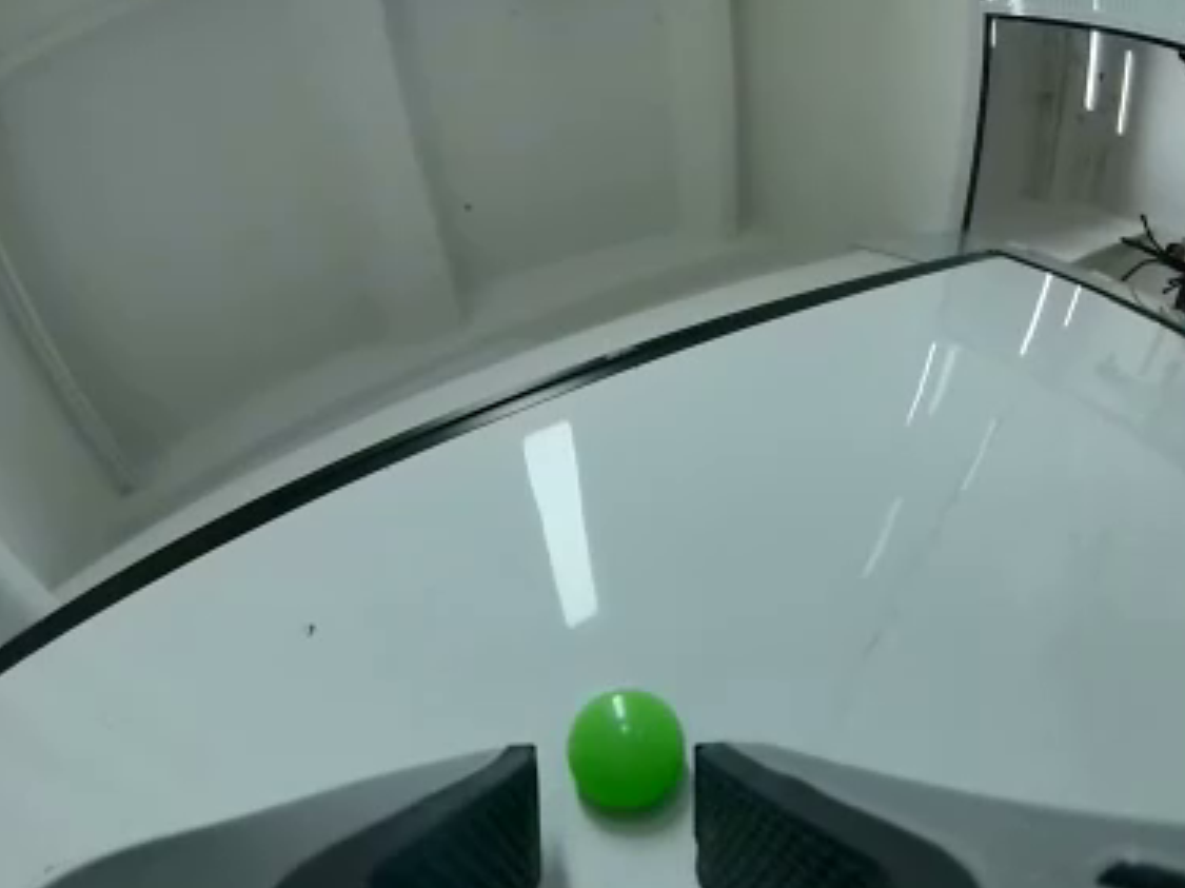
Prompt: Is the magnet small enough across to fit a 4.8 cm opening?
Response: Yep.

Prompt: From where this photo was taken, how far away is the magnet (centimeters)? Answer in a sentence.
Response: It's 11 cm away.

